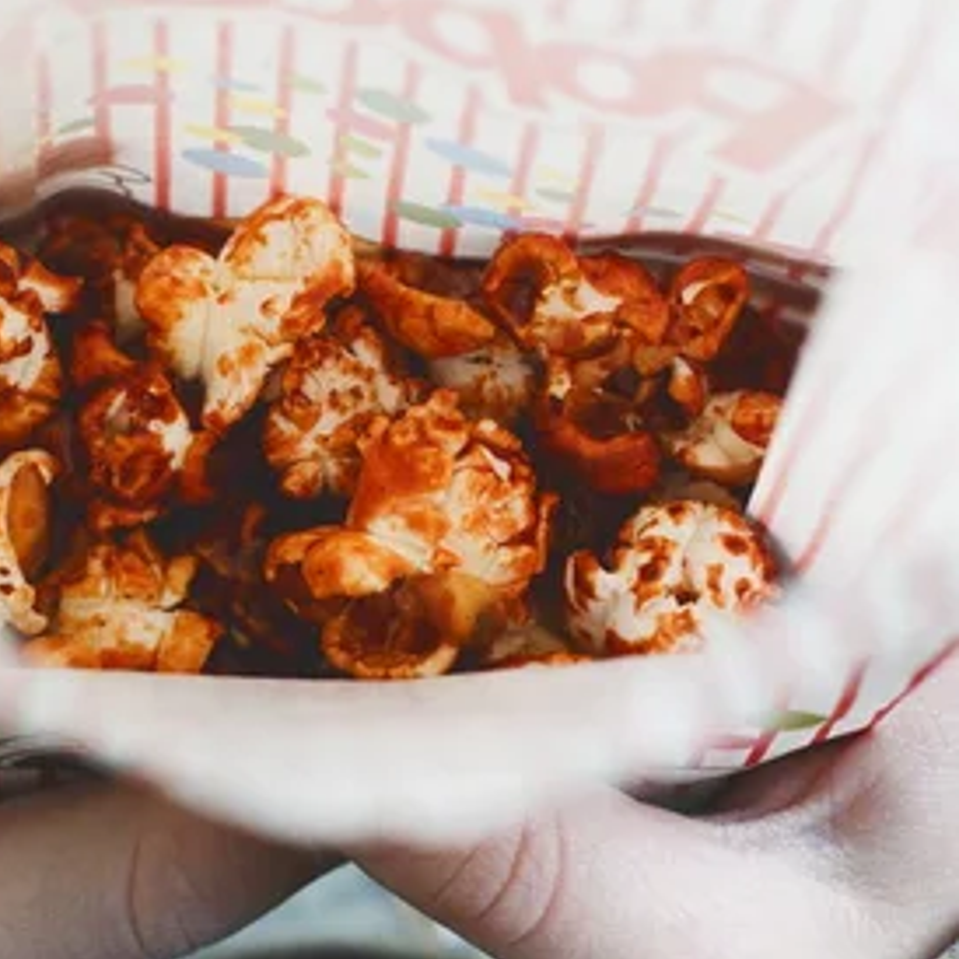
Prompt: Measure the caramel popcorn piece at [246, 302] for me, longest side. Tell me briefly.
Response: Estimated 30 millimetres.

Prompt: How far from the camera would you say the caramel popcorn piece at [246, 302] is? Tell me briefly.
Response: The camera is 441 millimetres from the caramel popcorn piece at [246, 302].

